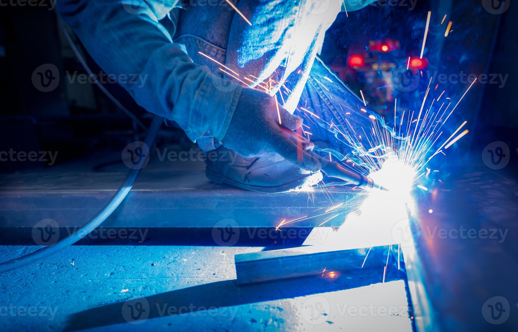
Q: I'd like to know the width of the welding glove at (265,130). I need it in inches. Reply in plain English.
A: The physical width of the welding glove at (265,130) comes out to 4.2 in.
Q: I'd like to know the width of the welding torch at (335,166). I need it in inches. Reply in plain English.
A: The physical width of the welding torch at (335,166) comes out to 1.3 in.
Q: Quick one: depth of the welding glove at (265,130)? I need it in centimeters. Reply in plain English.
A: Looking through the camera, the welding glove at (265,130) is about 57.8 cm away.
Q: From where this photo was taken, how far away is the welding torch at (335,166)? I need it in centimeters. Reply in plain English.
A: The distance from the camera to the welding torch at (335,166) is 65.8 cm.
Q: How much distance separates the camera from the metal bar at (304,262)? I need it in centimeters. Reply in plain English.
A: Measured from the camera, the metal bar at (304,262) is 71.3 cm away.
